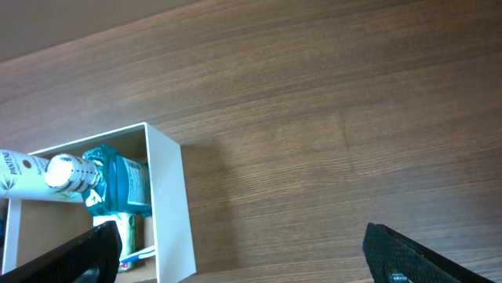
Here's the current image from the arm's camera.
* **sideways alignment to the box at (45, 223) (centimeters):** 28 to the left
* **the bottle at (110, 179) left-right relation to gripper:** left
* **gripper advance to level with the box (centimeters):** 19
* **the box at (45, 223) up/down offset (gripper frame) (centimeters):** 17 down
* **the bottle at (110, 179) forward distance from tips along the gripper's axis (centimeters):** 15
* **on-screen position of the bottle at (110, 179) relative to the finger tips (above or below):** above
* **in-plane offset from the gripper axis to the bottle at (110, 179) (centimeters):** 14 to the left and 7 down
